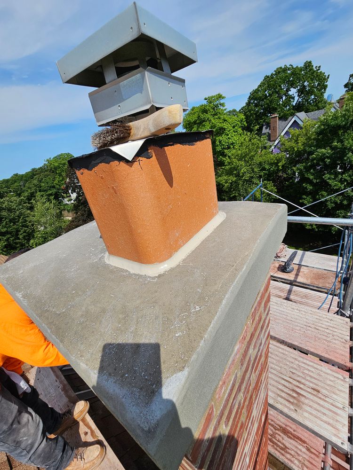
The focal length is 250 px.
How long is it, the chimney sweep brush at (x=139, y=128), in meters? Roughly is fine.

0.25 m

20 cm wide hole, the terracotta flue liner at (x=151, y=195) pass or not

no

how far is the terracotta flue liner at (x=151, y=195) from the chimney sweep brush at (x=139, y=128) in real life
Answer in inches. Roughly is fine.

7 in

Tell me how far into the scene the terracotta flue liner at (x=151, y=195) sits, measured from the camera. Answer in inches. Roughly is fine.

25 in

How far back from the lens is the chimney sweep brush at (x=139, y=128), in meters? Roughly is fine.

0.66 m

